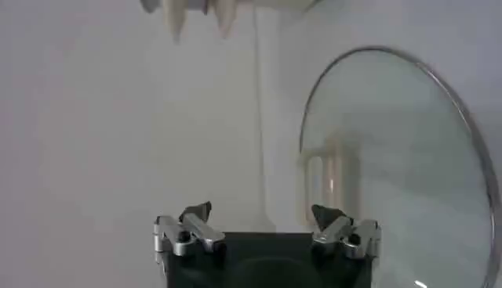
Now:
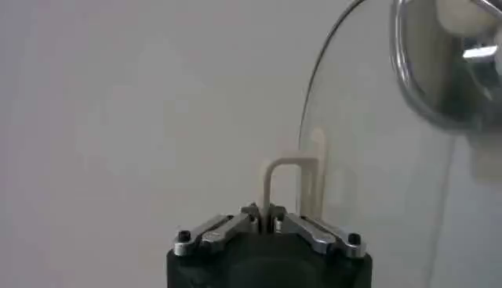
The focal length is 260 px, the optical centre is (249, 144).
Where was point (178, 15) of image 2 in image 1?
out of view
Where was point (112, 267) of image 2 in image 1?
out of view
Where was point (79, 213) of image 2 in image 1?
out of view
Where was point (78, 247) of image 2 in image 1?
out of view
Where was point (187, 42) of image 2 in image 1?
out of view
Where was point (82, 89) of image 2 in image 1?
out of view
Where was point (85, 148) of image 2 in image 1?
out of view
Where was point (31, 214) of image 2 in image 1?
out of view
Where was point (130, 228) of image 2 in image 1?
out of view
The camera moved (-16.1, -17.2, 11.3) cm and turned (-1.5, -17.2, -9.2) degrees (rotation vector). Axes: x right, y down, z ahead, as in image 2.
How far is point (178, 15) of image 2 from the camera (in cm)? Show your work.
Match in image 1: out of view, so can't triangulate
Depth ≈ 47.8 cm
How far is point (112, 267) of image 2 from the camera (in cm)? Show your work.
Match in image 1: out of view, so can't triangulate
Depth ≈ 55.2 cm
